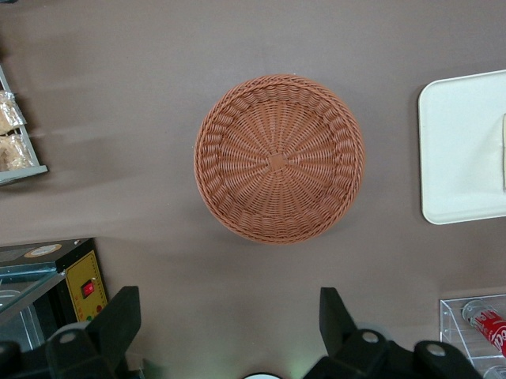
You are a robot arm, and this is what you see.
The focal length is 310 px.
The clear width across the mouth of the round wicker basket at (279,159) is 27 centimetres.
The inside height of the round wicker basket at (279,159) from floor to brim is 5 centimetres.
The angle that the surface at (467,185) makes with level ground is 0 deg.
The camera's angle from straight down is 12 deg.
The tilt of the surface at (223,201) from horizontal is 55 deg.
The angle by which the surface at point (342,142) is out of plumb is 32 deg.
